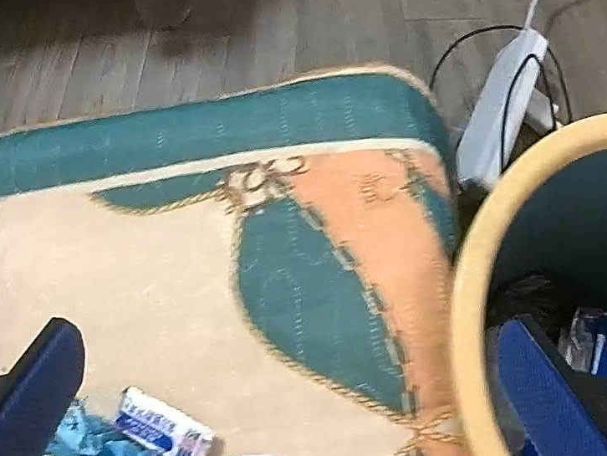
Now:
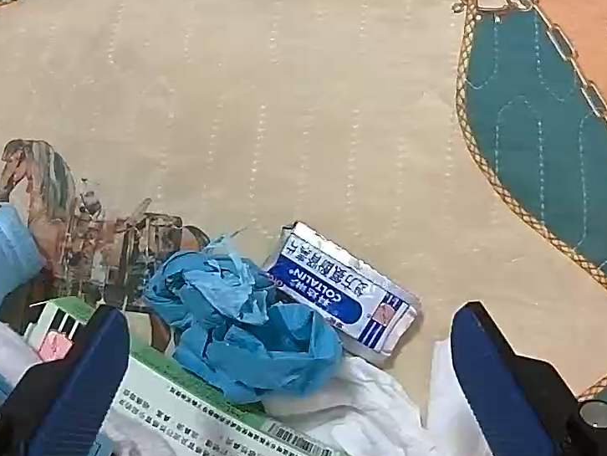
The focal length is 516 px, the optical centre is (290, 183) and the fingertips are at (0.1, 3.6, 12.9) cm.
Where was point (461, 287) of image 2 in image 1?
[245, 420]
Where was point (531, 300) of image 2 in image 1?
[300, 423]
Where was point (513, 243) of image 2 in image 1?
[280, 383]
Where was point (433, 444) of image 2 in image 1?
out of view
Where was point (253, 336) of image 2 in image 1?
out of view
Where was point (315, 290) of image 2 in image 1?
[145, 431]
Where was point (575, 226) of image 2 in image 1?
[329, 362]
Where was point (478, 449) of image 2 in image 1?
out of view
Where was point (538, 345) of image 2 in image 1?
[311, 454]
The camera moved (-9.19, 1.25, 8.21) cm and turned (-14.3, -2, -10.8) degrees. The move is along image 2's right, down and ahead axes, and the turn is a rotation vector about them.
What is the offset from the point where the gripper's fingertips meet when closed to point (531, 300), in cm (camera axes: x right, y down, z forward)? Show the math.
Same point in image 1: (300, 423)
Lens distortion: too large to triangulate
Depth by eye ≈ 17.2 cm
Right of the camera ≈ 8.9 cm
Down from the camera ≈ 4.3 cm
From the fingertips = (right, down, depth) − fingertips = (8.9, 4.3, 17.2) − (0.1, 3.6, 12.9) = (8.8, 0.7, 4.3) cm
Is that point where the fingertips would close? no
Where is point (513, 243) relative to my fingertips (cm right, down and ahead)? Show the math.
Same point in image 1: (280, 383)
Lens distortion: too large to triangulate
Depth by eye ≈ 17.9 cm
Right of the camera ≈ 8.3 cm
Down from the camera ≈ 2.2 cm
From the fingertips = (right, down, depth) − fingertips = (8.3, 2.2, 17.9) − (0.1, 3.6, 12.9) = (8.2, -1.4, 5.0) cm
Is that point where the fingertips would close? no
